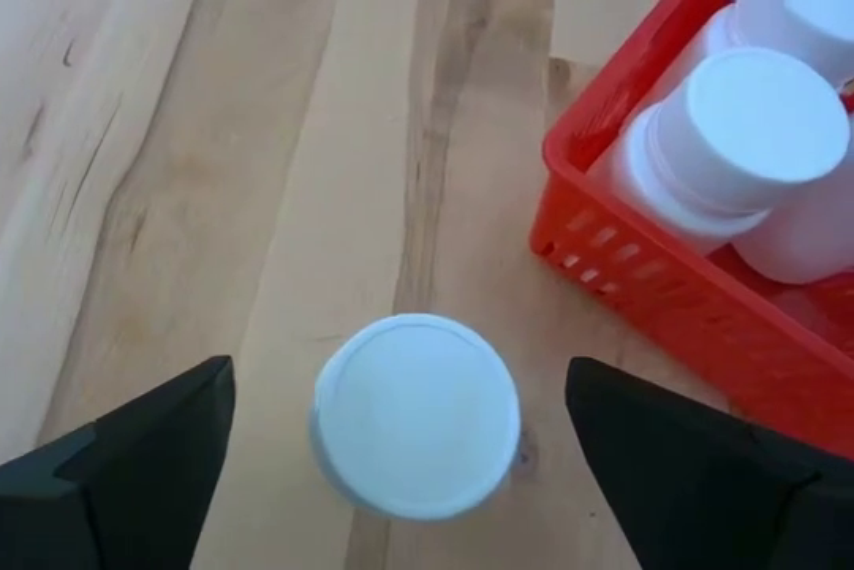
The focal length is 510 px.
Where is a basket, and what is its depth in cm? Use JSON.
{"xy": [669, 285], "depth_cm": 13.0}
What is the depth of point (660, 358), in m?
0.166
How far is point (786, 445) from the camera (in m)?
0.067
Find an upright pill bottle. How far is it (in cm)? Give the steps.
Pixel: (416, 415)
Edge pixels: (312, 417), (519, 417)
Size in the image = 519 - 312 = 207 px
True size ~ 3.6 cm
Distance = focal length * true size / size in the image = 510 * 3.6 / 207 = 8.9 cm
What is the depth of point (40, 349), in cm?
15.7
